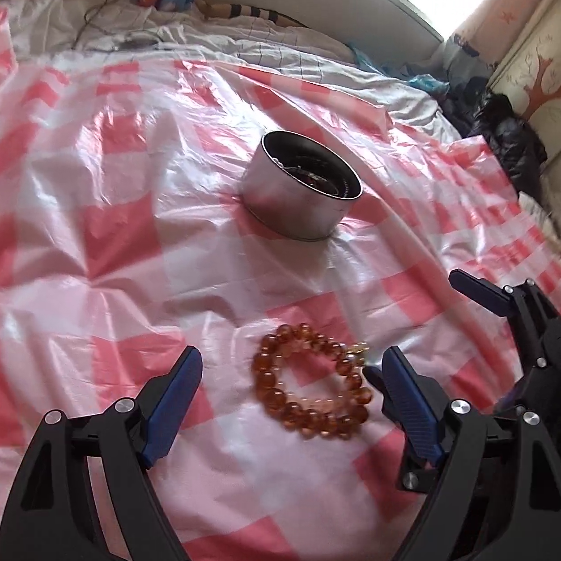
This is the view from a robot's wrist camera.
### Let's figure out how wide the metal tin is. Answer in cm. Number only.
8.8

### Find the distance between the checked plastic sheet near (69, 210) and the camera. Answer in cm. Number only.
14.3

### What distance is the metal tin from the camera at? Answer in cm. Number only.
19.0

